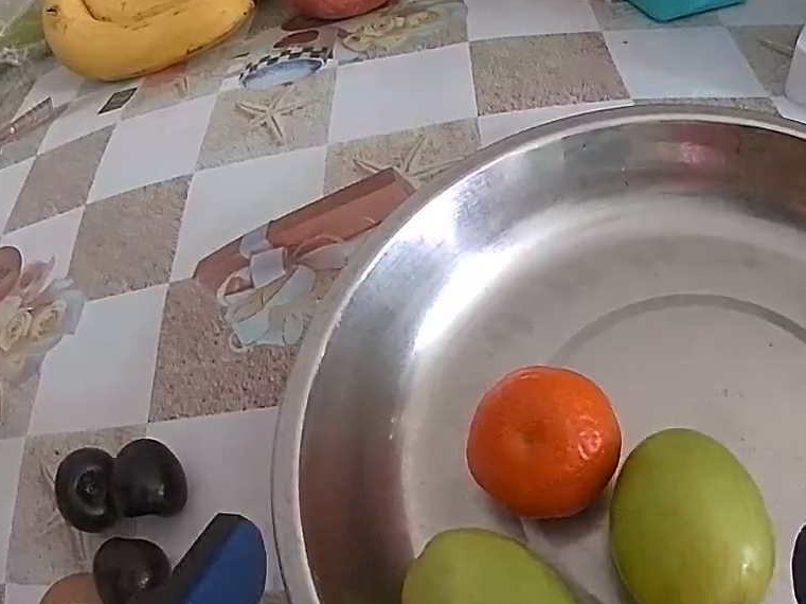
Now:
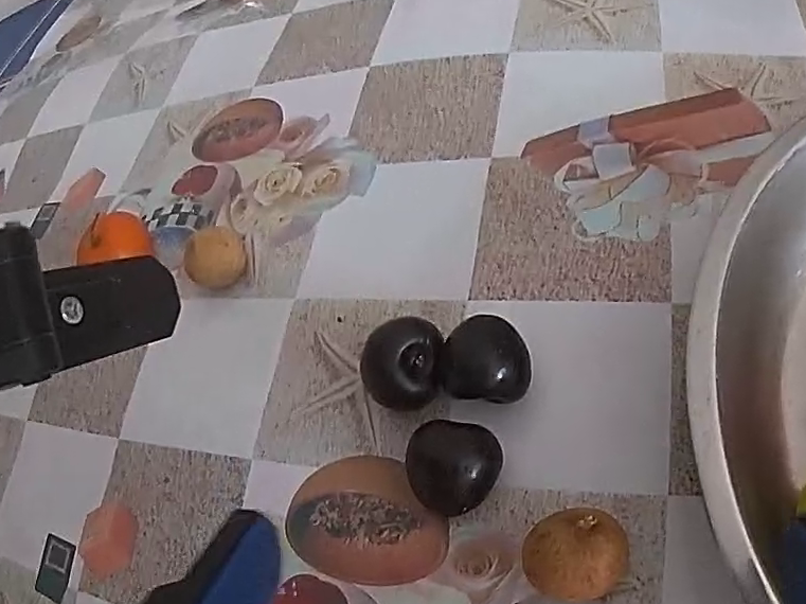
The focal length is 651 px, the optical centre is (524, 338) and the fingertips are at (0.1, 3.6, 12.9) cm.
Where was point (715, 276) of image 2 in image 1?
[303, 378]
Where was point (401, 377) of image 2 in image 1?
[81, 503]
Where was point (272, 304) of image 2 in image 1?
[11, 443]
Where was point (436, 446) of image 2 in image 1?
[114, 561]
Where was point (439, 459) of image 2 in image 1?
[117, 572]
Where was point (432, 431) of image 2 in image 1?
[110, 548]
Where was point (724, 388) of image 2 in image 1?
[316, 489]
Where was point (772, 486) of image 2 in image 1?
[383, 578]
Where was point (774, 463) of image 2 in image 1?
[388, 554]
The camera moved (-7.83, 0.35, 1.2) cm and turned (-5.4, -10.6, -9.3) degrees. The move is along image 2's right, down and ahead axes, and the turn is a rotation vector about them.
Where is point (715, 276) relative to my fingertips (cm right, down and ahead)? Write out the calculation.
Match in image 1: (303, 378)
Lens distortion: small
Corrected for the turn = (303, 378) rotated by (5.4, 10.6, 9.3) degrees = (432, 291)
Parallax in x = 432 - 715 = -283 px
Pixels from centre = 432 - 524 = -92 px
Depth = (focal length * move right - pixels from centre * move ahead) / parallax = (651 * (-7.83) - (-92) * 1.2) / (-283) = (-5097.33 - (-110.4)) / (-283) = -4986.93 / (-283) = 17.6 cm
Right of the camera = (x - centre x) * depth / focal length = (715 - 524) * 17.6 / 651 = 5.2 cm
Down from the camera = (y - centre y) * depth / focal length = (276 - 338) * 17.6 / 651 = -1.7 cm
Offset = (right, down, depth) - fingertips = (5.2, -1.7, 17.6) - (0.1, 3.6, 12.9) = (5.1, -5.3, 4.7) cm
Between the fingers? no
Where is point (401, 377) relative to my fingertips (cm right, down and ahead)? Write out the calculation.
Match in image 1: (81, 503)
Lens distortion: too large to triangulate
Depth ≈ 18.2 cm
Right of the camera = (x - centre x) * depth / focal length = (401 - 524) * 18.2 / 651 = -3.4 cm
Down from the camera = (y - centre y) * depth / focal length = (377 - 338) * 18.2 / 651 = 1.1 cm
Offset = (right, down, depth) - fingertips = (-3.4, 1.1, 18.2) - (0.1, 3.6, 12.9) = (-3.5, -2.5, 5.3) cm
Between the fingers? no
